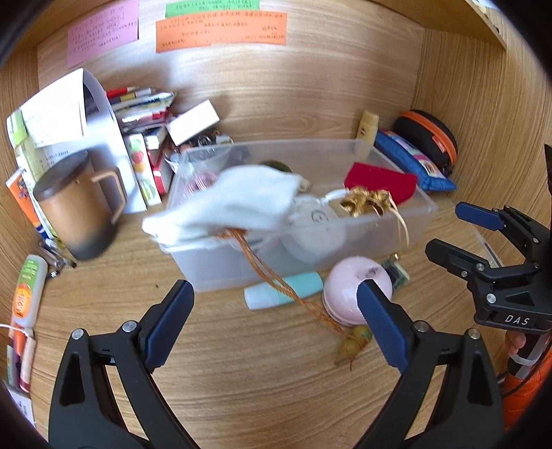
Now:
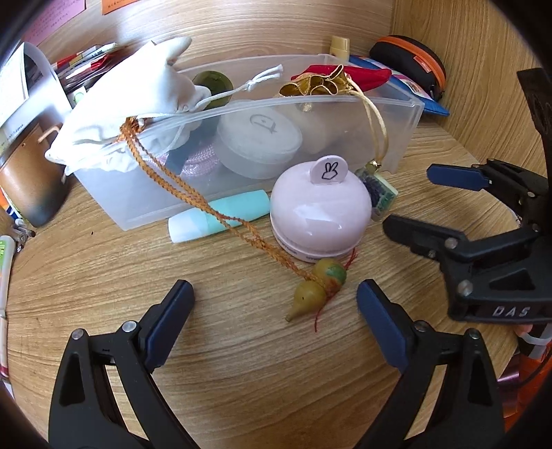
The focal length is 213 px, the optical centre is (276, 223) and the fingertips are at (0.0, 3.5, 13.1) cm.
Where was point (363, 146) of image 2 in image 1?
[389, 237]
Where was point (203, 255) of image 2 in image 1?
[272, 319]
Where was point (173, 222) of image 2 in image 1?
[249, 292]
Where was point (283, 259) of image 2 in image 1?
[333, 325]
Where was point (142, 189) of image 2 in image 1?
[218, 259]
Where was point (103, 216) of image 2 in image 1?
[167, 271]
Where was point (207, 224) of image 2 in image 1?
[278, 297]
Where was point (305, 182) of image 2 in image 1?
[350, 274]
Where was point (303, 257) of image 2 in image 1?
[345, 323]
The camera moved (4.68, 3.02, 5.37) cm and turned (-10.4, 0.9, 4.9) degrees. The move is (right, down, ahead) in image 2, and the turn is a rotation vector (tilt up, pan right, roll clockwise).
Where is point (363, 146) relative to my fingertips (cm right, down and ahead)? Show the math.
In image 1: (389, 237)
Lens distortion: too large to triangulate
Depth ~ 14.5 cm
Right of the camera ~ 6.6 cm
Down from the camera ~ -5.9 cm
Offset = (right, down, depth) - fingertips = (6.6, -5.9, 14.5) - (0.0, 3.5, 13.1) = (6.6, -9.4, 1.4) cm
Is that point where the fingertips would close? no
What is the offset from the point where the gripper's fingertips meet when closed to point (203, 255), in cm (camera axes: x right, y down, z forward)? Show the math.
In image 1: (272, 319)
Lens distortion: small
Corrected for the turn = (272, 319) rotated by (10.4, -0.9, -4.9) degrees = (275, 276)
Shift in x = 275 - 203 = 72 px
Pixels from centre = 275 - 276 = -1 px
Depth = (focal length * move right - pixels from centre * move ahead) / shift = (213 * 4.68 - (-1) * 5.37) / 72 = (996.84 - (-5.37)) / 72 = 1002.21 / 72 = 13.9 cm
Right of the camera ~ -5.0 cm
Down from the camera ~ 2.2 cm
Offset = (right, down, depth) - fingertips = (-5.0, 2.2, 13.9) - (0.0, 3.5, 13.1) = (-5.0, -1.3, 0.8) cm
Is that point where the fingertips would close? no
